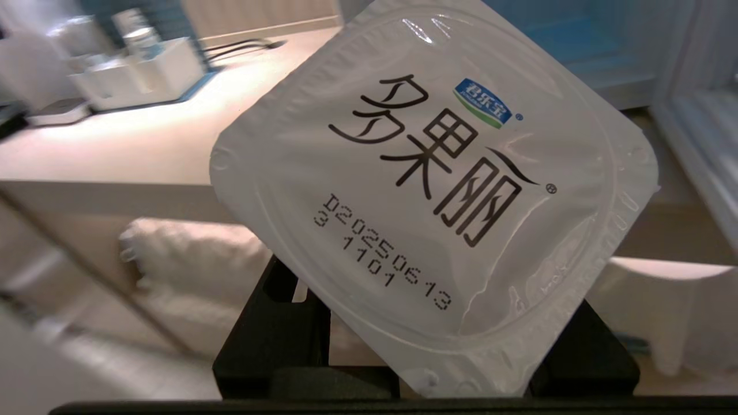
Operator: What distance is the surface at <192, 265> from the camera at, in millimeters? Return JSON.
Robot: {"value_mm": 1058}
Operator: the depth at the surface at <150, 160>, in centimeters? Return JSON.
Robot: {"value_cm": 68.9}
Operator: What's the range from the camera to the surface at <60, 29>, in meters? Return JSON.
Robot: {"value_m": 0.903}
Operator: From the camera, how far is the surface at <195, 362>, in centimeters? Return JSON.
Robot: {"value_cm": 141.9}
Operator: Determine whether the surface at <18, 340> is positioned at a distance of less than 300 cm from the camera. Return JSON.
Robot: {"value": true}
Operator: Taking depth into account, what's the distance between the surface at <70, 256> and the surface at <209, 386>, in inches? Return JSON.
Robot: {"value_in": 24.9}
